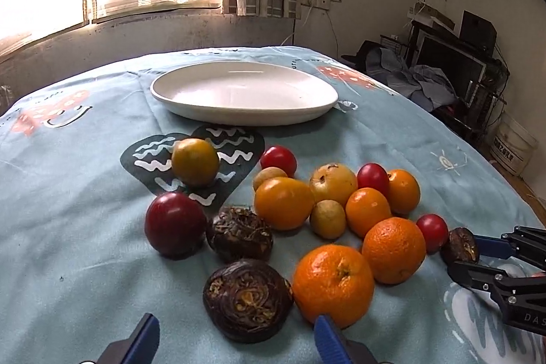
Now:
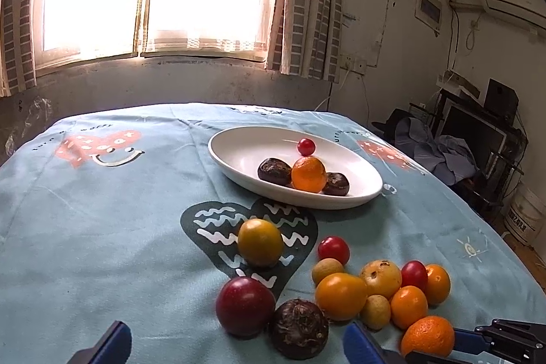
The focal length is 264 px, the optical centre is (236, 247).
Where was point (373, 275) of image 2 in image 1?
[322, 179]
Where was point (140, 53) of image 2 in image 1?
[91, 20]
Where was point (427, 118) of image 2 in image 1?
[401, 49]
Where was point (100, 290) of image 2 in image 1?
[45, 235]
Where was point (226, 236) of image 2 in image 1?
[164, 163]
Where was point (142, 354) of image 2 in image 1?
[77, 285]
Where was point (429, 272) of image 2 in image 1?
[392, 177]
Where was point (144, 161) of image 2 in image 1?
[92, 114]
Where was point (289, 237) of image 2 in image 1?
[230, 155]
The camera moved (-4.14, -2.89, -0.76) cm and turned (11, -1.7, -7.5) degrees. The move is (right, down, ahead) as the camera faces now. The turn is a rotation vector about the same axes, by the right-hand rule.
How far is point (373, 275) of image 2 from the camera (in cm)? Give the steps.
Match in image 1: (322, 179)
Lens distortion: too large to triangulate
Estimated depth ≈ 20.1 cm
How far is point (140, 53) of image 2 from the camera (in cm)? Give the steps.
Match in image 1: (91, 20)
Lens distortion: too large to triangulate
Estimated depth ≈ 78.3 cm
